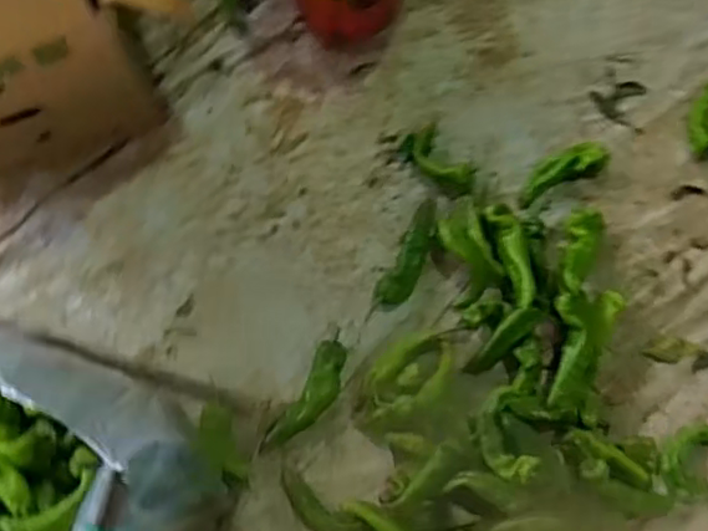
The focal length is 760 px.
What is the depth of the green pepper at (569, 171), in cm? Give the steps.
Endpoints: (517, 197), (609, 153)
True size ≈ 16.7 cm
Size in pixels = √((609 - 517)² + (197 - 153)²) = 102 px
Depth = focal length × true size / size in pixels = 760 × 16.7 / 102 = 124.4 cm
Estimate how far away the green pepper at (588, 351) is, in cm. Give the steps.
Endpoints: (584, 290), (571, 412)
True size ≈ 19.2 cm
Size in pixels = √((584 - 571)² + (412 - 290)²) = 123 px
Depth = focal length × true size / size in pixels = 760 × 19.2 / 123 = 118.6 cm
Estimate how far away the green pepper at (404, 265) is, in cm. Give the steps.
Endpoints: (431, 199), (370, 313)
True size ≈ 20.9 cm
Size in pixels = √((431 - 370)² + (313 - 199)²) = 129 px
Depth = focal length × true size / size in pixels = 760 × 20.9 / 129 = 123.1 cm
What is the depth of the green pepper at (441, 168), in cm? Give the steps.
Endpoints: (416, 132), (470, 193)
True size ≈ 13.3 cm
Size in pixels = √((470 - 416)² + (193 - 132)²) = 81 px
Depth = focal length × true size / size in pixels = 760 × 13.3 / 81 = 124.8 cm
